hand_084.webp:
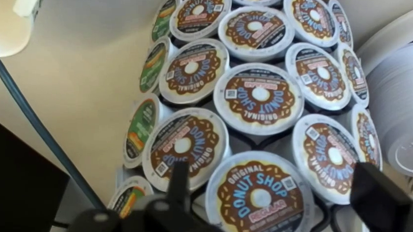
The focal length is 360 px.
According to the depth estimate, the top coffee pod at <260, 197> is 7 inches from the camera.
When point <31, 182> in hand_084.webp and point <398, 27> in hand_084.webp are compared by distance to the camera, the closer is point <398, 27> in hand_084.webp.
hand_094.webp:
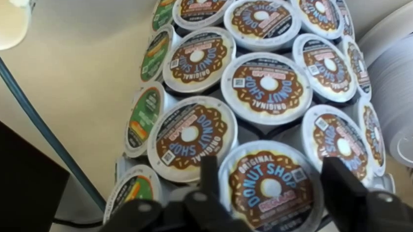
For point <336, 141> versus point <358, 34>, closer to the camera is point <336, 141>.
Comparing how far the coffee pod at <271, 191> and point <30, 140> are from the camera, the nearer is the coffee pod at <271, 191>.
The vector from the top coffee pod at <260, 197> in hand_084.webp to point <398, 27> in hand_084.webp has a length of 10 inches.
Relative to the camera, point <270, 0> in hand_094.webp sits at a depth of 10 inches.
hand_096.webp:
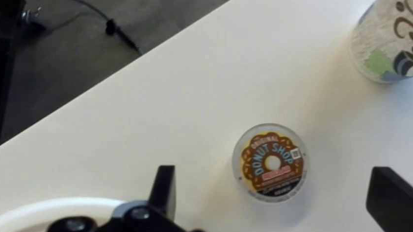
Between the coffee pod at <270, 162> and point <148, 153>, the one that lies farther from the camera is point <148, 153>.
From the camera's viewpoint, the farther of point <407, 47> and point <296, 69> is point <296, 69>.
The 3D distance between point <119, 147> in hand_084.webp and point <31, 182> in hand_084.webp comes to 6 inches.
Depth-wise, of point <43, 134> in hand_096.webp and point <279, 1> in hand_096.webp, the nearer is point <43, 134> in hand_096.webp.
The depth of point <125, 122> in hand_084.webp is 20 inches.
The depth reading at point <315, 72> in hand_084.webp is 9 inches.
